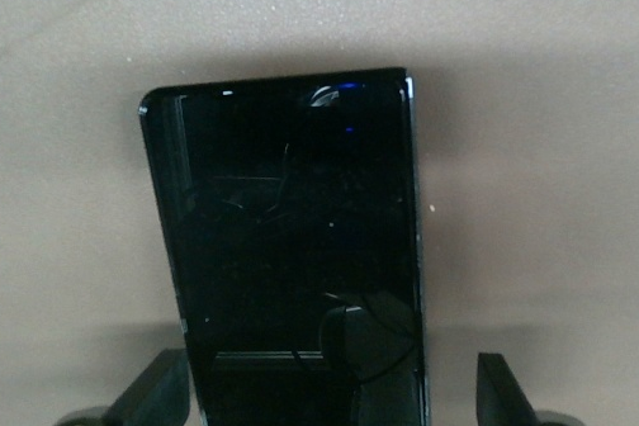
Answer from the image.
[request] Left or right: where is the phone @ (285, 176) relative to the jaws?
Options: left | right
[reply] left
